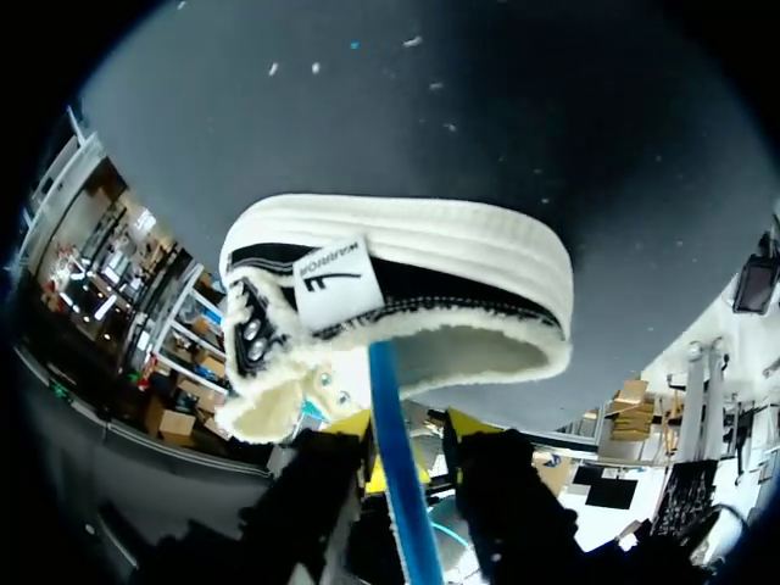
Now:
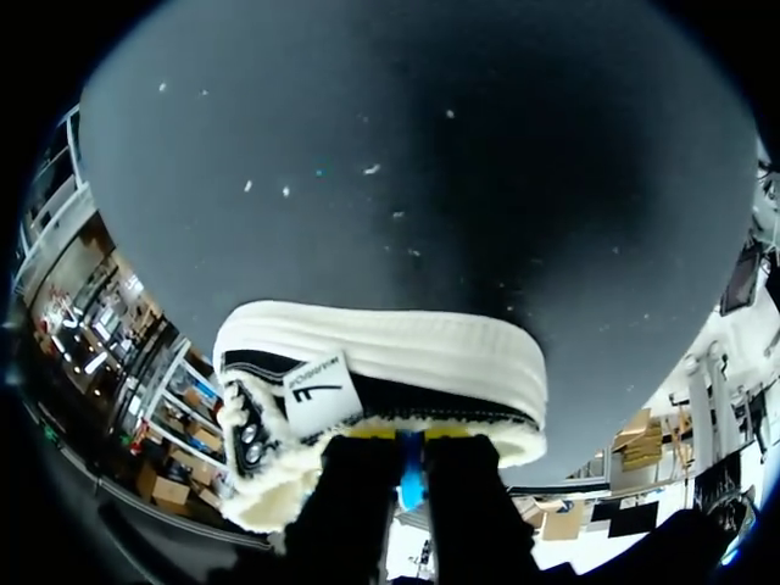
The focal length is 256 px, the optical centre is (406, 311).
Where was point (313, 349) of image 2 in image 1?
[330, 235]
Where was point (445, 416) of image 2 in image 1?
[472, 305]
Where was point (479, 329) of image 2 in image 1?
[511, 222]
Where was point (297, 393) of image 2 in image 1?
[309, 281]
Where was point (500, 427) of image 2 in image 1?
[528, 325]
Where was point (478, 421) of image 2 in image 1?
[506, 314]
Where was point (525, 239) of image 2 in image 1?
[567, 132]
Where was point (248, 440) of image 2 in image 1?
[250, 337]
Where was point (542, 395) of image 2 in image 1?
[569, 305]
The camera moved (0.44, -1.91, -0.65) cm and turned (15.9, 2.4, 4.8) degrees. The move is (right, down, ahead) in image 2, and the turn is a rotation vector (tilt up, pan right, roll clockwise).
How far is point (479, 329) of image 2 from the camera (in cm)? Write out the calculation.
Match in image 1: (511, 222)
Lens distortion: too large to triangulate
Depth by eye: about 10.2 cm
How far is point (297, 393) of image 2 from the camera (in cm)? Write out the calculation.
Match in image 1: (309, 281)
Lens distortion: too large to triangulate
Depth by eye: about 10.6 cm
